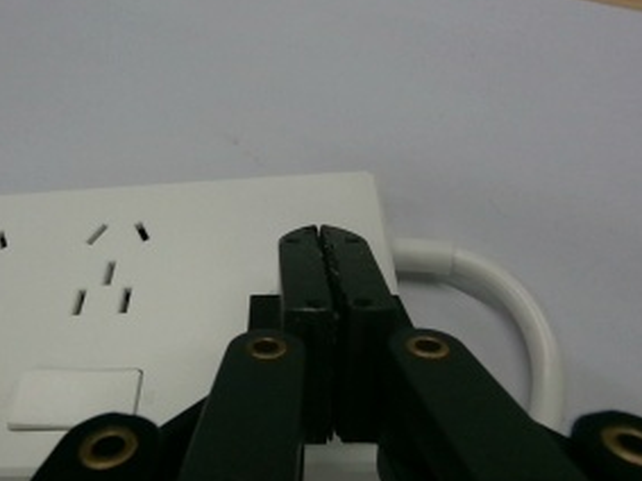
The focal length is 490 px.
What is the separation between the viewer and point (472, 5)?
0.851ft

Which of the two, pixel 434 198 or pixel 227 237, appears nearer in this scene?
pixel 227 237

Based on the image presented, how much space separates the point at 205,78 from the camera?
230 mm

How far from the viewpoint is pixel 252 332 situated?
74mm

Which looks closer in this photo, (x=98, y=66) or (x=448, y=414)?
(x=448, y=414)

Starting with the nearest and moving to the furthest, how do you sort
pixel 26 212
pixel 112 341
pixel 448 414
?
pixel 448 414 < pixel 112 341 < pixel 26 212

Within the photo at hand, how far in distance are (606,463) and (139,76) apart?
239 mm

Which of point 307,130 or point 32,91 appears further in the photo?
point 32,91

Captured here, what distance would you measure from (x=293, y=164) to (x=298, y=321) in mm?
121

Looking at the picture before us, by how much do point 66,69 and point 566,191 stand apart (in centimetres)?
23.5

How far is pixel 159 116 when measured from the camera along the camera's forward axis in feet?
0.70

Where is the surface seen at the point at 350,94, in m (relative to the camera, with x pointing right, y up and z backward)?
(0.012, 0.064, -0.216)

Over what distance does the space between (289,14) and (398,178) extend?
13.6 cm

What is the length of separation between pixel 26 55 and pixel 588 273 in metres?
0.28

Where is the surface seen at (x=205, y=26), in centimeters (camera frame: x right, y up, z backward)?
(-6.3, 11.6, -26.1)

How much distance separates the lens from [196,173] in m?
0.19

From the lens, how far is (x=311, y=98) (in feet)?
0.71

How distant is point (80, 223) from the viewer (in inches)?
5.59

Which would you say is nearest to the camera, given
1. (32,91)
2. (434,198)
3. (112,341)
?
(112,341)

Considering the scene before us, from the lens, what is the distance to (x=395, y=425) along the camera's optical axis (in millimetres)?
70

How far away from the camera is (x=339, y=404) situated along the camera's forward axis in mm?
80

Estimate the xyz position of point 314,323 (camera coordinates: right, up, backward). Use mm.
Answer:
(-1, -13, -76)

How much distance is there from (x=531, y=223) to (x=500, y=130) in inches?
1.88
